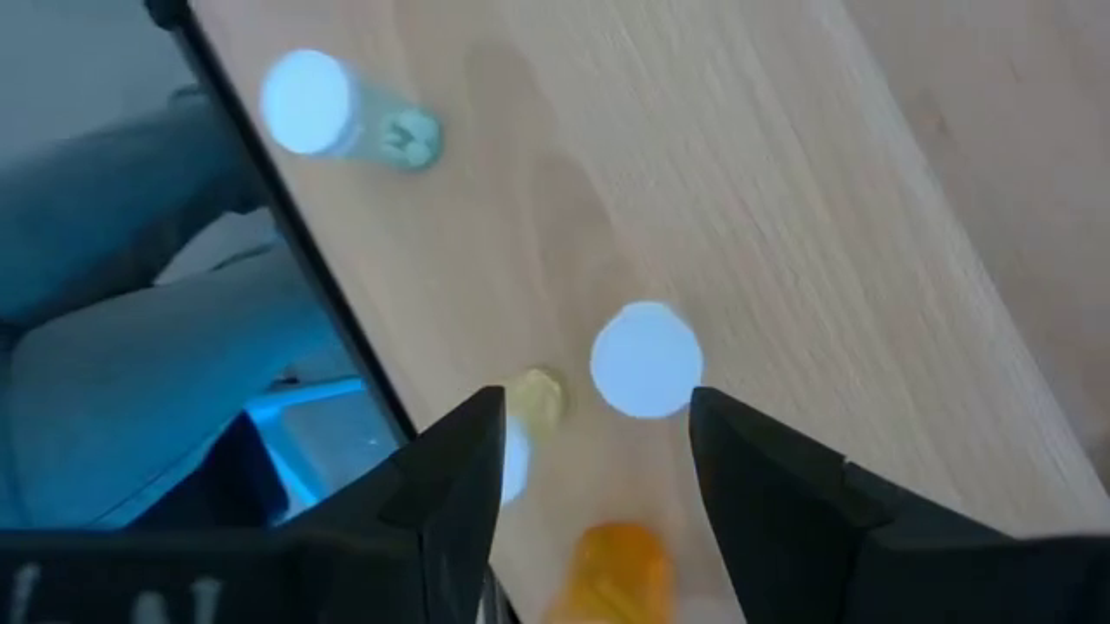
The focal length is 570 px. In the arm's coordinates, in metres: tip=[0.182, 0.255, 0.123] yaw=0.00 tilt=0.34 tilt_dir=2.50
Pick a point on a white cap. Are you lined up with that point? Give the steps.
White cap: at (309, 92)
Spot straight below the gripper: (630, 369)
Error right in the image ≈ -0.083 m
Error up in the image ≈ 0.068 m
Image right, in the arm's axes = (cos(yaw), sin(yaw)) = (cos(0.00), sin(0.00)) = (1.000, 0.000)
Image up, in the arm's axes = (-sin(yaw), cos(yaw)) = (0.000, 1.000)
Move = error right * image right + error up * image up = -0.083 * (1.000, 0.000) + 0.068 * (0.000, 1.000) = (-0.083, 0.068) m
New position = tip + move = (0.182, 0.255) + (-0.083, 0.068) = (0.099, 0.323) m
Length of the move = sqrt((-0.083)^2 + 0.068^2) = 0.107 m
Lined up (within 0.02 m)? 0.107 >= 0.02, so no
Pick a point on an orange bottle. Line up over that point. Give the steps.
Orange bottle: at (618, 591)
Spot straight below the gripper: (630, 369)
Error right in the image ≈ -0.006 m
Error up in the image ≈ -0.081 m
Image right, in the arm's axes = (cos(yaw), sin(yaw)) = (cos(0.00), sin(0.00)) = (1.000, 0.000)
Image up, in the arm's axes = (-sin(yaw), cos(yaw)) = (0.000, 1.000)
Move = error right * image right + error up * image up = -0.006 * (1.000, 0.000) + (-0.081) * (0.000, 1.000) = (-0.006, -0.081) m
New position = tip + move = (0.182, 0.255) + (-0.006, -0.081) = (0.176, 0.174) m
Length of the move = sqrt((-0.006)^2 + (-0.081)^2) = 0.081 m
Lined up before the move (within 0.02 m)? 0.081 >= 0.02, so no
